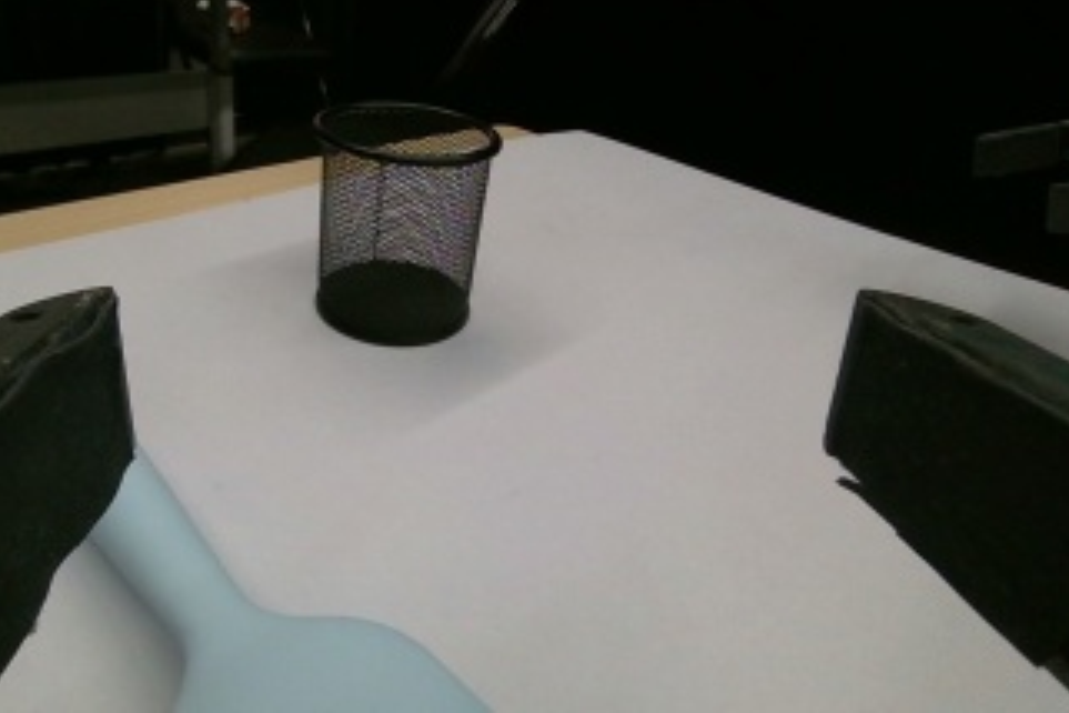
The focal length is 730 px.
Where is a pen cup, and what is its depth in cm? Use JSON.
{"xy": [404, 284], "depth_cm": 34.6}
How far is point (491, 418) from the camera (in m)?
0.32
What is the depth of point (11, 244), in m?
0.45
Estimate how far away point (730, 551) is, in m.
0.27
